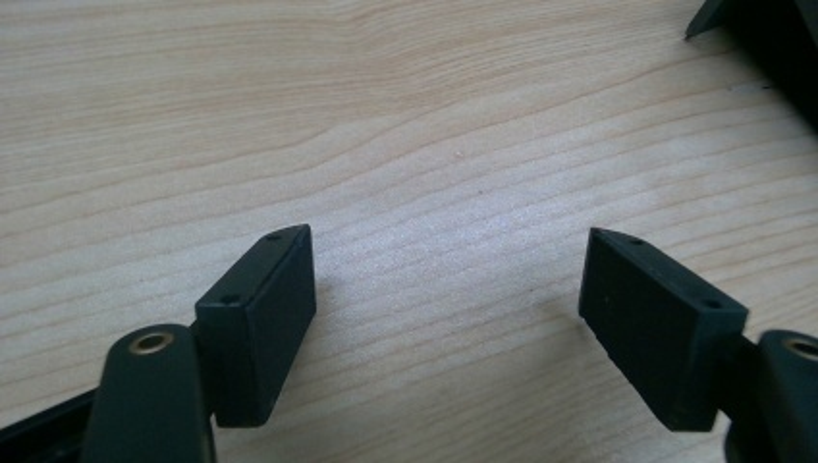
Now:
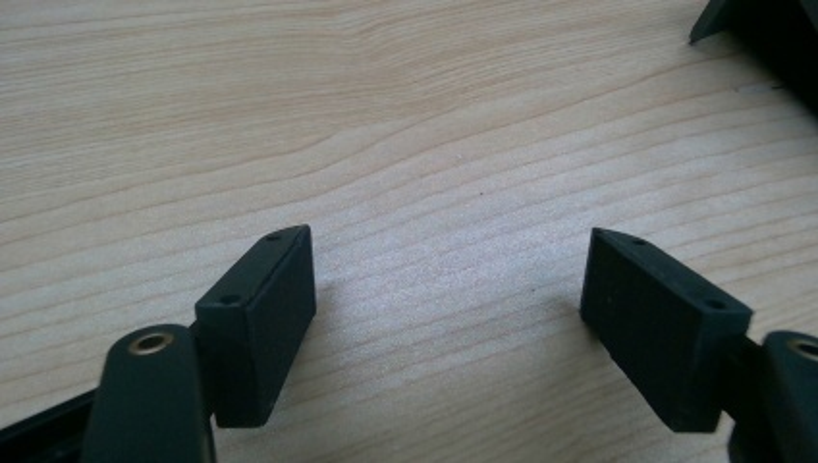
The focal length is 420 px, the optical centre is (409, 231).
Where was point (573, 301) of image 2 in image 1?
[572, 301]
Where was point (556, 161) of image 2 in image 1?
[554, 159]
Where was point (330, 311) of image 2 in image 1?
[331, 311]
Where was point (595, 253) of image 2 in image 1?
[593, 253]
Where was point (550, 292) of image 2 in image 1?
[549, 292]
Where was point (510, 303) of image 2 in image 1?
[509, 303]
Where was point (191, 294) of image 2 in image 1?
[189, 294]
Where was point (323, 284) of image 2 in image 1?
[323, 284]
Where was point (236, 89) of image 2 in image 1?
[227, 78]
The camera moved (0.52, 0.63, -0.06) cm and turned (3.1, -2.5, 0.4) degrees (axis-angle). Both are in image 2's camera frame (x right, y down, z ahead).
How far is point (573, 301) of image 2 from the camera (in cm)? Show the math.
In image 1: (572, 301)
Lens distortion: small
With the camera's turn undone = (572, 301) rotated by (-3.1, 2.5, -0.4) degrees = (596, 325)
Parallax in y = 325 - 301 = 24 px
Pixels from centre = 325 - 231 = 94 px
Depth = (focal length * move down - pixels from centre * move ahead) / parallax = (420 * 0.63 - 94 * (-0.06)) / 24 = (264.6 - (-5.64)) / 24 = 270.24 / 24 = 11.3 cm
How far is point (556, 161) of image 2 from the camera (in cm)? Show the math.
In image 1: (554, 159)
Lens distortion: small
With the camera's turn undone = (554, 159) rotated by (-3.1, 2.5, -0.4) degrees = (573, 180)
Parallax in y = 180 - 161 = 19 px
Pixels from centre = 180 - 231 = -51 px
Depth = (focal length * move down - pixels from centre * move ahead) / parallax = (420 * 0.63 - (-51) * (-0.06)) / 19 = (264.6 - 3.06) / 19 = 261.54 / 19 = 13.8 cm
